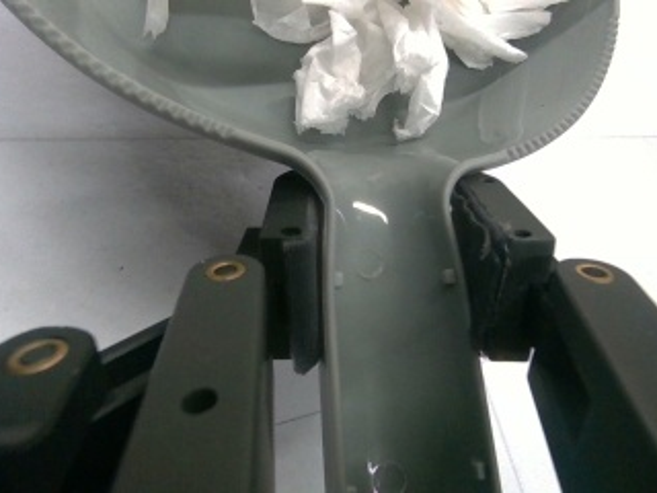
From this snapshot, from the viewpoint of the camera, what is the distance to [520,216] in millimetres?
84

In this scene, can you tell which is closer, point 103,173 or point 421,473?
point 421,473

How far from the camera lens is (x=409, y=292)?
0.088 m

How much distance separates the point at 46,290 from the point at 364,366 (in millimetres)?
86

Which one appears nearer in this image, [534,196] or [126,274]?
[126,274]

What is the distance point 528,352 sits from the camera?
0.084m

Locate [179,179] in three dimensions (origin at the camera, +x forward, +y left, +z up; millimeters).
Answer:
(141, 46, 21)

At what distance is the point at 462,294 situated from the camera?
86 mm

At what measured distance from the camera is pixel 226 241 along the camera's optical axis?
138 millimetres

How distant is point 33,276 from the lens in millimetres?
116

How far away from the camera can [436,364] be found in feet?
0.266

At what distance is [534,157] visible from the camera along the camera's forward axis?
7.91 inches

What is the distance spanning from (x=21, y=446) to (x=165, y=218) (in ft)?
0.304

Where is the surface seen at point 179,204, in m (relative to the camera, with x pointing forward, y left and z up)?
(0.138, 0.045, 0.013)

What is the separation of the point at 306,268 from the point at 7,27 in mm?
131

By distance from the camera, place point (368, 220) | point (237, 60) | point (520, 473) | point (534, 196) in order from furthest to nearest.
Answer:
point (534, 196), point (520, 473), point (237, 60), point (368, 220)

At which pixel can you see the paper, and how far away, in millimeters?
(382,50), 115 millimeters

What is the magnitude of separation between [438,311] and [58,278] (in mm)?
96
